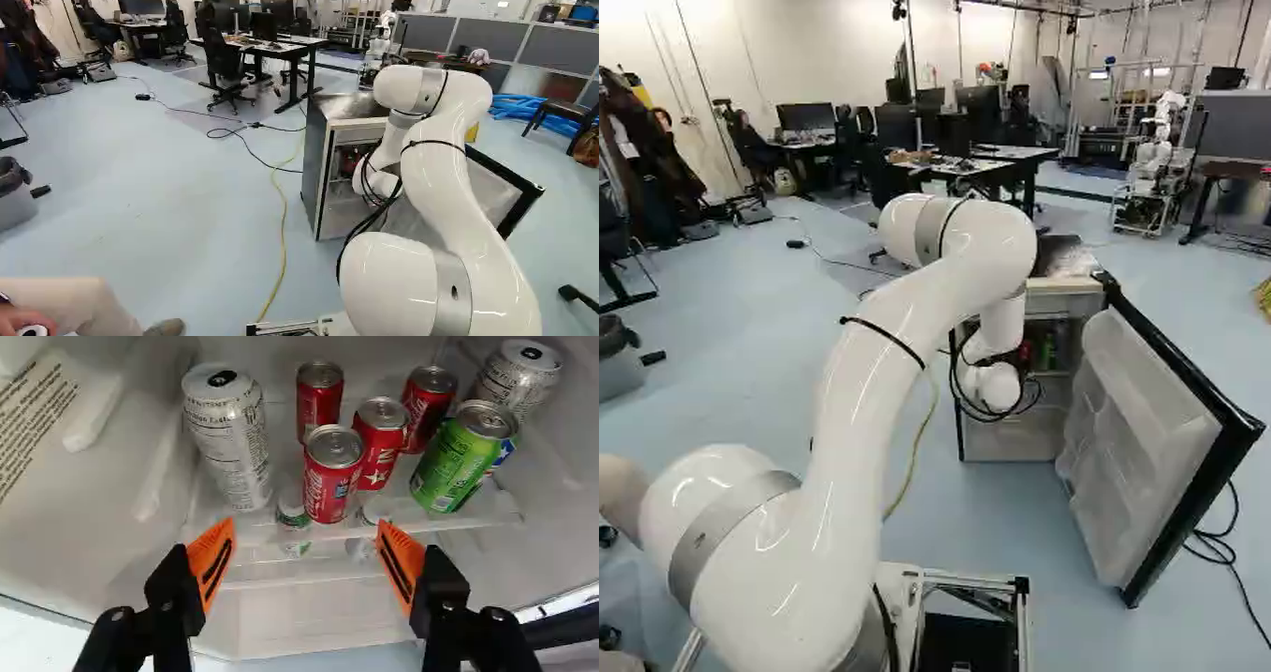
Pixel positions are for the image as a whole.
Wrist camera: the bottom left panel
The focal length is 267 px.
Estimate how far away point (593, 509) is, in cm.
23.5
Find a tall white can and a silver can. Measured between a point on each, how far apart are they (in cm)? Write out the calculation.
Tall white can: pixel (230, 441), depth ≈ 22.4 cm
Silver can: pixel (517, 377), depth ≈ 23.5 cm
Offset across the image ≈ 25.8 cm
Depth offset = 23.5 - 22.4 = 1.1 cm
Total distance = sqrt(offset across the image^2 + depth offset^2) = sqrt(25.8^2 + 1.1^2) = 25.8 cm
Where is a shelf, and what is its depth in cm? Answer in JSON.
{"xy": [474, 509], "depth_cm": 31.7}
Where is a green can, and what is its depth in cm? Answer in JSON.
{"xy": [456, 461], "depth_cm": 25.0}
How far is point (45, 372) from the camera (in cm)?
13.5
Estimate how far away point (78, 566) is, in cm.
15.3
